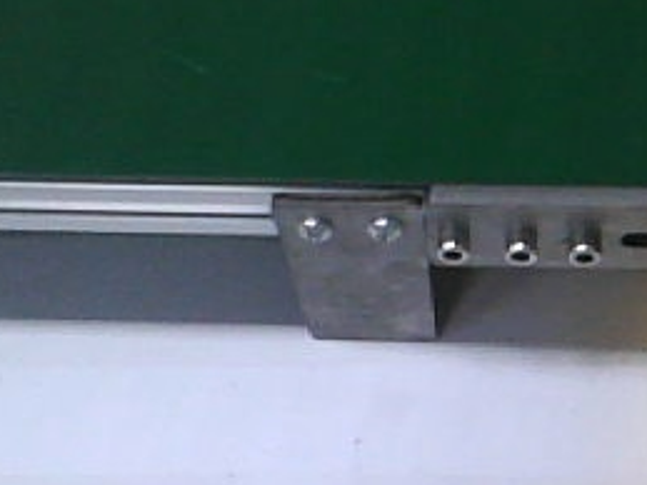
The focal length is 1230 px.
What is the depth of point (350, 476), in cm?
31.1
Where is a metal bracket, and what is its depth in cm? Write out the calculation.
Position in the image: (353, 248)
Edges: (289, 269), (427, 265)
Size in pixels = √((427 - 289)² + (269 - 265)²) = 138 px
Physical size ≈ 3.3 cm
Depth = focal length × physical size / size in pixels = 1230 × 3.3 / 138 = 29.4 cm
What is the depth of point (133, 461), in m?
0.315
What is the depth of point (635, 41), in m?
0.280
